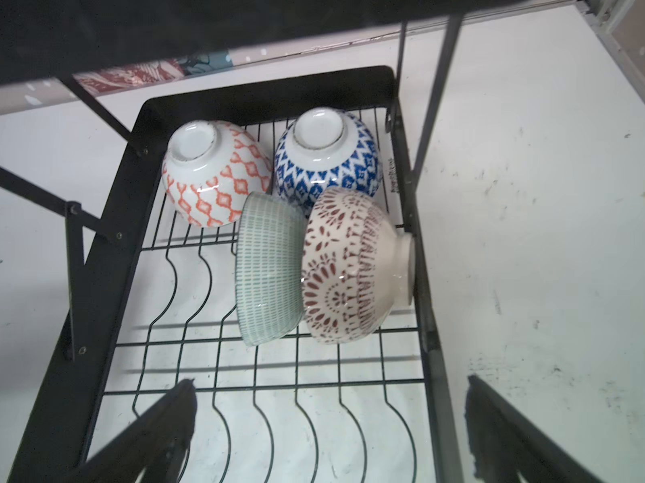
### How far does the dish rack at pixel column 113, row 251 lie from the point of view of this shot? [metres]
0.260 metres

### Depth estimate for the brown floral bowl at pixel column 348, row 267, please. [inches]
6.4 inches

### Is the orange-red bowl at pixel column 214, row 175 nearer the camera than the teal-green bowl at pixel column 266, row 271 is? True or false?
false

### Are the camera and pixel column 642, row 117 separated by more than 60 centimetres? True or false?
false

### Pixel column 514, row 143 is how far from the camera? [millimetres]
300 millimetres

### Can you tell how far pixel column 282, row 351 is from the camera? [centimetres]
25.1 centimetres

